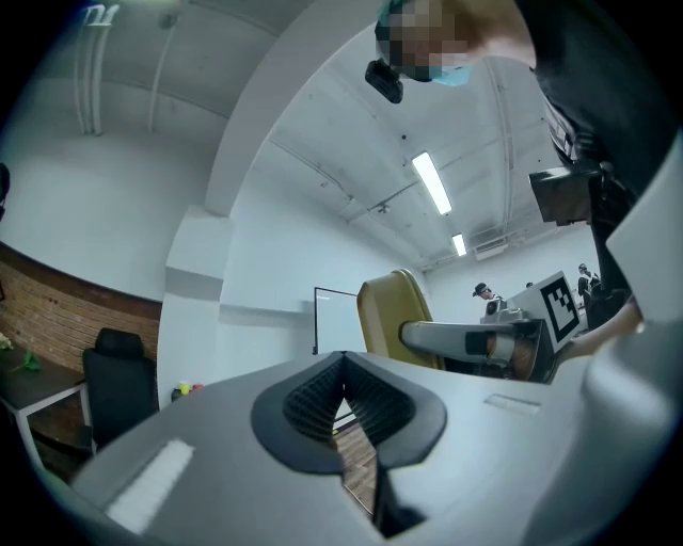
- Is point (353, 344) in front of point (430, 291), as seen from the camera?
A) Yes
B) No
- A
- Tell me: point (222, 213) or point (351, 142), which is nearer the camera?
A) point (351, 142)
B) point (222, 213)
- B
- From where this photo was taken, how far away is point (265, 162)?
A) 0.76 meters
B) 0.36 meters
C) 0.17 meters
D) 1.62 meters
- D
